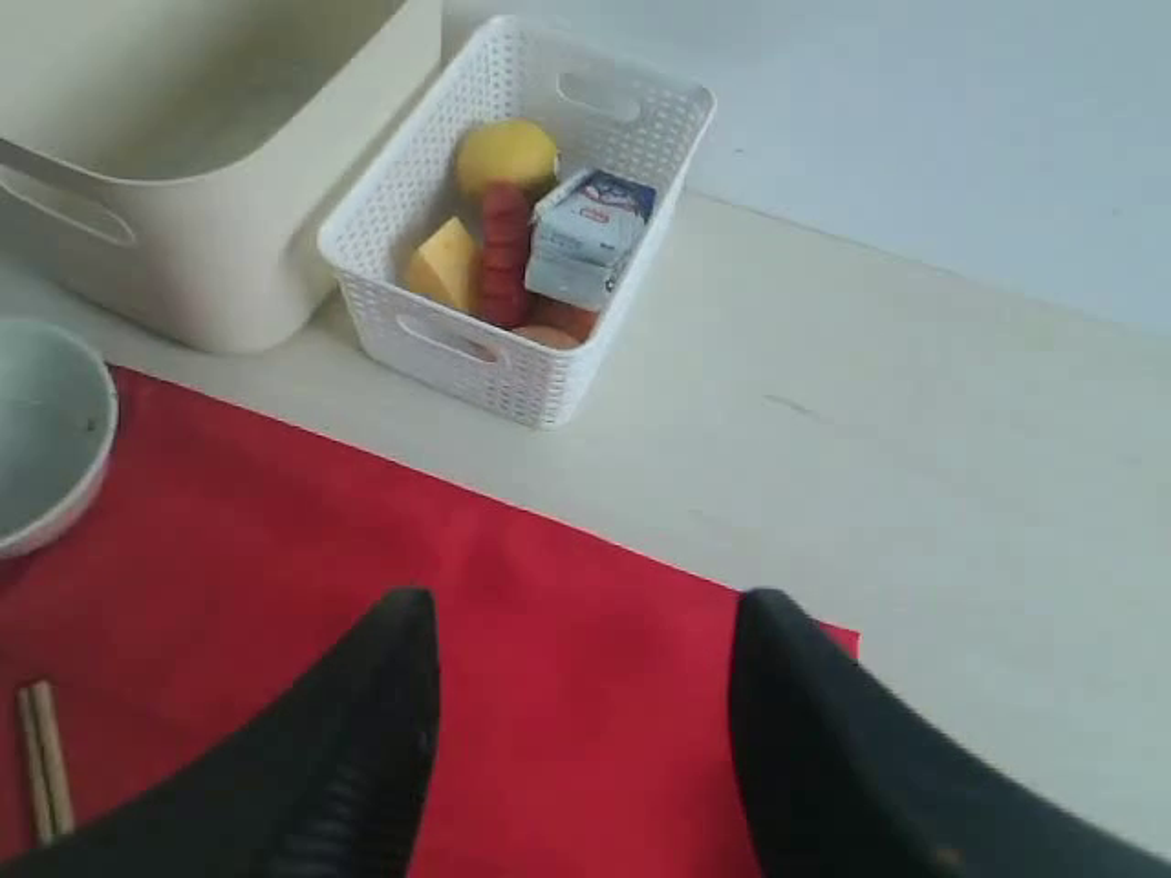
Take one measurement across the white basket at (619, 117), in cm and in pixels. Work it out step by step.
Real size ≈ 22.0 cm
Edges: (422, 379), (581, 45)
Size in the image = √((581 - 422)² + (379 - 45)²) = 370 px
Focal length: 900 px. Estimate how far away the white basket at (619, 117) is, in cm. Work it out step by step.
Distance = focal length · real size / size in the image = 900 · 22.0 / 370 = 53.5 cm
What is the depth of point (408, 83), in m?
0.49
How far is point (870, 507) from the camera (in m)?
0.49
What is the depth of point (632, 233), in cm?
48.2
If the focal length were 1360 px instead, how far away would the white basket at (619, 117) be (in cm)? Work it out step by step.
Distance = focal length · real size / size in the image = 1360 · 22.0 / 370 = 80.9 cm
